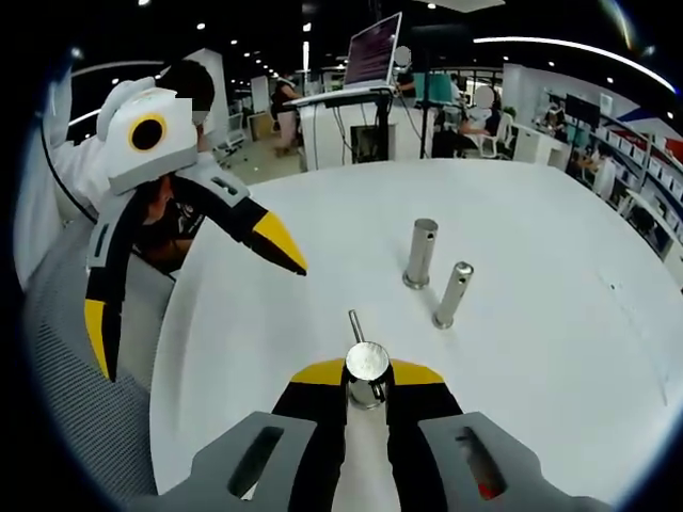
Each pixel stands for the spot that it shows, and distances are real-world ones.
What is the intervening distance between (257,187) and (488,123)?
238.4cm

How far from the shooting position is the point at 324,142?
1613mm

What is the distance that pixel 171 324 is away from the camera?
0.586 ft

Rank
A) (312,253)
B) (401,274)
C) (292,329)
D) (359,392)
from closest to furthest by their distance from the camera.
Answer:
1. (359,392)
2. (292,329)
3. (401,274)
4. (312,253)

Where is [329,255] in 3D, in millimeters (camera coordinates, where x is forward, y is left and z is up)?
(248, 29, 8)

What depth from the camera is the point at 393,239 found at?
0.26 m

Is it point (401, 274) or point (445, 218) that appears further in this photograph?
point (445, 218)

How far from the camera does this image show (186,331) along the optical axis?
0.571 ft

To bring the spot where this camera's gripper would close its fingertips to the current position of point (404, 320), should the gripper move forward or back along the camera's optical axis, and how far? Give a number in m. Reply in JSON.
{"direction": "forward", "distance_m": 0.057}

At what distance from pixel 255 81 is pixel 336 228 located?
530.5 centimetres

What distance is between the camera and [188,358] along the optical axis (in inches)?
5.98

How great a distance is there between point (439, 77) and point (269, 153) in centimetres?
320.0

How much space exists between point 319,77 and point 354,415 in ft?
16.47

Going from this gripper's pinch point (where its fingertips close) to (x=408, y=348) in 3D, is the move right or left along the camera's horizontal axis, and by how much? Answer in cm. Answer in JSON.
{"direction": "right", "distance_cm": 3.6}

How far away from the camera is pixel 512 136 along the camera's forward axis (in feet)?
7.56

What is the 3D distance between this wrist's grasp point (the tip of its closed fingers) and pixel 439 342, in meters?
0.07

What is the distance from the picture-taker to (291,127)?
2.83 metres

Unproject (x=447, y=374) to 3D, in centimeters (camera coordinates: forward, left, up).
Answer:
(14.3, -6.8, -8.3)

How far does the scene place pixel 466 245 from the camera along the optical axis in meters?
0.25

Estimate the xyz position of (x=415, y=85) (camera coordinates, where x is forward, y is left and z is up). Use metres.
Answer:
(1.328, -0.465, 1.367)

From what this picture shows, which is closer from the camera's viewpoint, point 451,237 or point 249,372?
point 249,372

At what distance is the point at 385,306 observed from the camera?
19.4cm

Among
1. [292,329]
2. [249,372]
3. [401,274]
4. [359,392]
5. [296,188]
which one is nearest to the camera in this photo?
[359,392]

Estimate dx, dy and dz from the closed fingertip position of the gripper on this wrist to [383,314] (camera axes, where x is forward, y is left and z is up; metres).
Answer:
(0.063, -0.020, 0.018)

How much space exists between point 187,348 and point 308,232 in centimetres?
19.8

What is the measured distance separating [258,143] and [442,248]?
5051mm

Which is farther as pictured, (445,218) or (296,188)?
(296,188)
